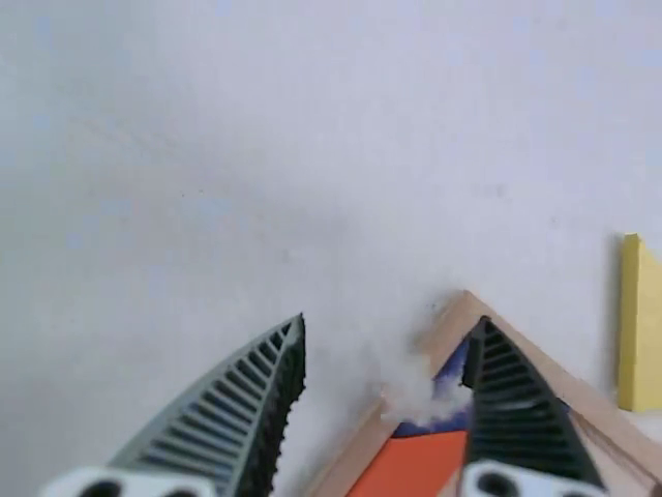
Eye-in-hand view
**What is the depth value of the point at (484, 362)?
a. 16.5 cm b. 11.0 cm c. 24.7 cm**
b

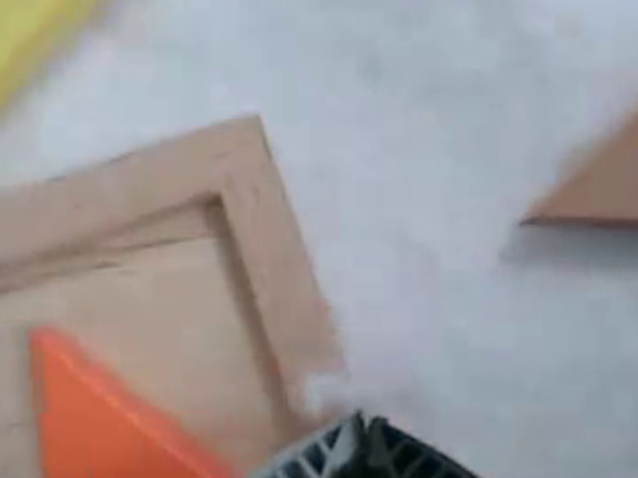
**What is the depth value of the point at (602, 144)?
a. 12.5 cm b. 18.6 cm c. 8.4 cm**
a

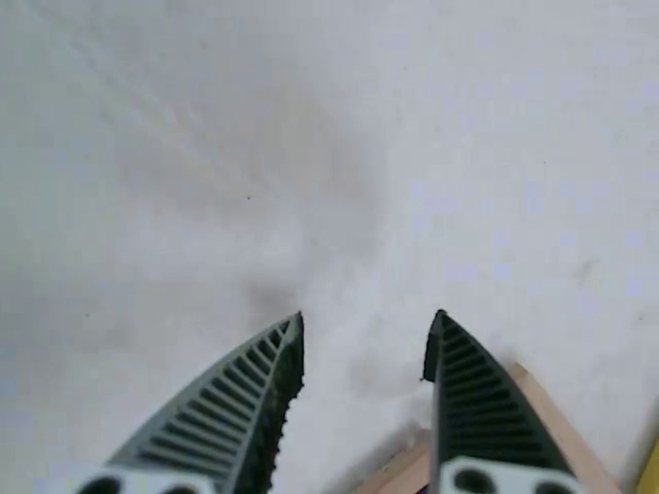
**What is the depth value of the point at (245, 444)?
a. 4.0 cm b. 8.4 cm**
b

